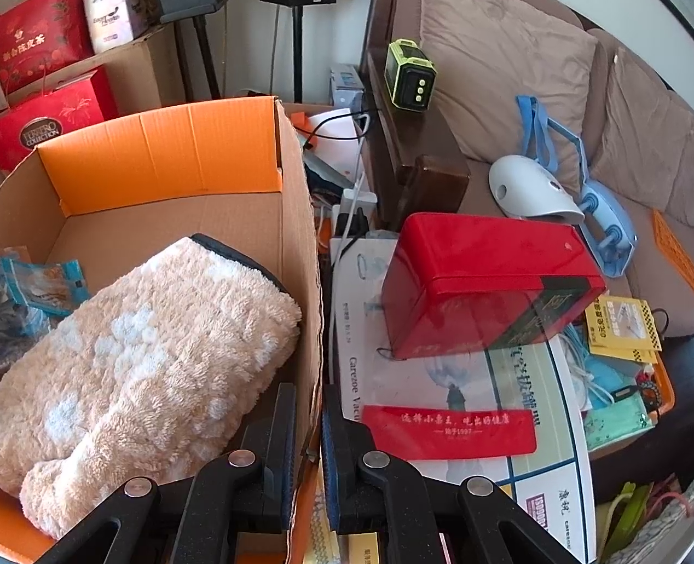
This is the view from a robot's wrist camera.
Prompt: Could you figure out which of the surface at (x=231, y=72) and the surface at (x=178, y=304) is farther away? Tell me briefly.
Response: The surface at (x=231, y=72), it's more distant.

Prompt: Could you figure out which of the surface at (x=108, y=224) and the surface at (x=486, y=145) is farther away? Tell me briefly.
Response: The surface at (x=486, y=145), it's more distant.

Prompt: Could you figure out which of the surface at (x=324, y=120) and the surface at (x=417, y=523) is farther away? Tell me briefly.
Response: The surface at (x=324, y=120), it's more distant.

